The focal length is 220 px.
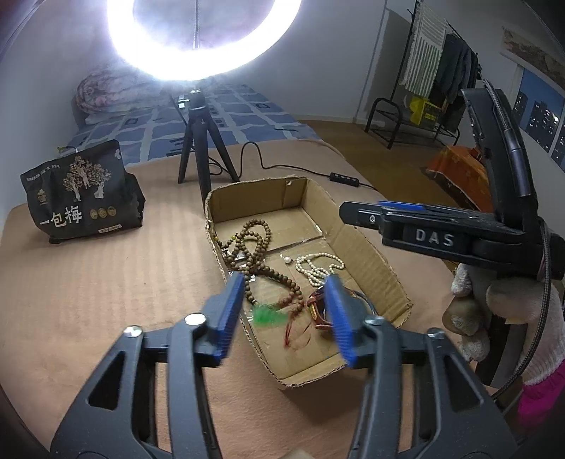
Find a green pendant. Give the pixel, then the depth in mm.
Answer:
[268, 314], 233 mm

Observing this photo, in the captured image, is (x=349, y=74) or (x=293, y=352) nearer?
(x=293, y=352)

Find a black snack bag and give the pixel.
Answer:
(85, 191)

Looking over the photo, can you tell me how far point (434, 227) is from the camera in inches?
3.54

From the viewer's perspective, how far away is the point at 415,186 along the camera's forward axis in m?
1.238

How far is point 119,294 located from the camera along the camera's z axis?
0.711 feet

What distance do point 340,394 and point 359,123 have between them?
7.525ft

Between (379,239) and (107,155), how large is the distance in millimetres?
454

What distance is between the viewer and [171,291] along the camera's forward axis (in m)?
0.240

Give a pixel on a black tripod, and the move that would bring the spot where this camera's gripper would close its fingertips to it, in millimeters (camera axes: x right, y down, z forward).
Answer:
(201, 148), offset (-121, -145, 165)

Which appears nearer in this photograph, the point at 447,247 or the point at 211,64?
the point at 447,247

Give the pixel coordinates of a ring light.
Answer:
[201, 39]

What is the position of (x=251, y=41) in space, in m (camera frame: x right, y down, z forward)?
(-0.040, -0.231, 0.204)

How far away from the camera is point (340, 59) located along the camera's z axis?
1412mm

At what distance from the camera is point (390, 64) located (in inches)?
60.80

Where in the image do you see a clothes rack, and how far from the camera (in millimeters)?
[438, 71], 1273 millimeters

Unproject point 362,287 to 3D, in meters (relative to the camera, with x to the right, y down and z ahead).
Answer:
(0.108, 0.088, 0.272)

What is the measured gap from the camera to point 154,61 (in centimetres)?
18.6

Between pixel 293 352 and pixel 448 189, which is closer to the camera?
pixel 293 352

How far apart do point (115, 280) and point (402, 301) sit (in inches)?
14.57

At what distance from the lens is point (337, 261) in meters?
0.306

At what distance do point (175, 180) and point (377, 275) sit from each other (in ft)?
1.309
